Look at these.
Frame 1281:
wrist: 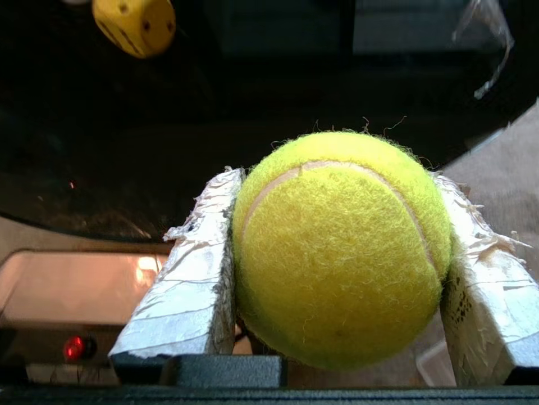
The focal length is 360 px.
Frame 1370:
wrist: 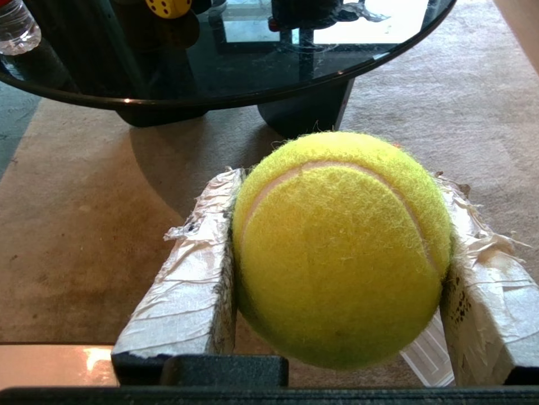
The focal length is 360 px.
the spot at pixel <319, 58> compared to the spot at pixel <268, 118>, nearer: The spot at pixel <319, 58>.
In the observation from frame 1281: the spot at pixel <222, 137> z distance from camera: 32.1 cm.
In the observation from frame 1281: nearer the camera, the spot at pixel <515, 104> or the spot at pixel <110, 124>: The spot at pixel <515, 104>.
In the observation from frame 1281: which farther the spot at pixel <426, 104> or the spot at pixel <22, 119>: The spot at pixel <22, 119>.
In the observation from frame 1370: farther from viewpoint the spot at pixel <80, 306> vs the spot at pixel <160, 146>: The spot at pixel <160, 146>.
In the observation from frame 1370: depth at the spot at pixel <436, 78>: 104.2 cm.
